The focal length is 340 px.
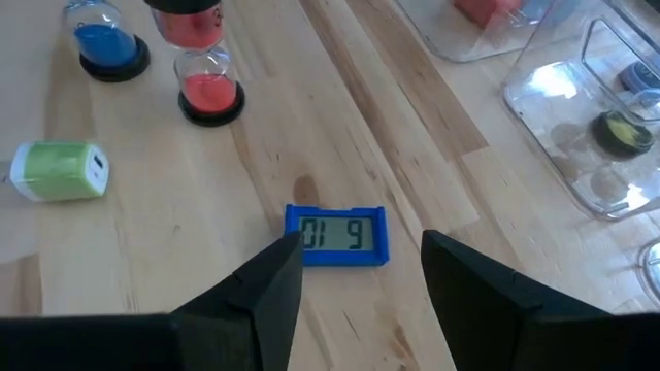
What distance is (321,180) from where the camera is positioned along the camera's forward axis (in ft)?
0.76

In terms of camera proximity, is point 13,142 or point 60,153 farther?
point 13,142

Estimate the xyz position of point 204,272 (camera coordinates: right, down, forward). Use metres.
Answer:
(-0.077, 0.051, 0.194)

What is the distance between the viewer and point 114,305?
0.18 m

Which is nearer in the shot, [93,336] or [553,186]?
[93,336]

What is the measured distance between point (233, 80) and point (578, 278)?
0.27 m

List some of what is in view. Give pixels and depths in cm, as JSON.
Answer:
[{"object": "red sand timer", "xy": [204, 72], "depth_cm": 21.0}, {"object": "blue sand timer", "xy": [106, 41], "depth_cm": 22.4}, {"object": "blue digital timer", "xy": [336, 235], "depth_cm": 20.2}, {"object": "green plug adapter", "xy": [60, 171], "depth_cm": 18.0}]

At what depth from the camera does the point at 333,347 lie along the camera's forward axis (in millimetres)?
185

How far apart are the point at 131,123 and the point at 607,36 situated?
0.31m

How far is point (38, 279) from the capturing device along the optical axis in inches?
7.07

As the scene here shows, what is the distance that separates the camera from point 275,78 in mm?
265

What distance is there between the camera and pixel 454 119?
273 millimetres

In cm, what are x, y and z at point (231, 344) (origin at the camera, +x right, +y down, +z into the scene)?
(-1.6, 2.4, 4.9)

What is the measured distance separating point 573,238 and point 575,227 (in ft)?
0.03

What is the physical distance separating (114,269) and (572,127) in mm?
359

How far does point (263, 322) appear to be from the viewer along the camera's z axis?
64 mm

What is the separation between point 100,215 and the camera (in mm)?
199

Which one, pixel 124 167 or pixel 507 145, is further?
pixel 507 145
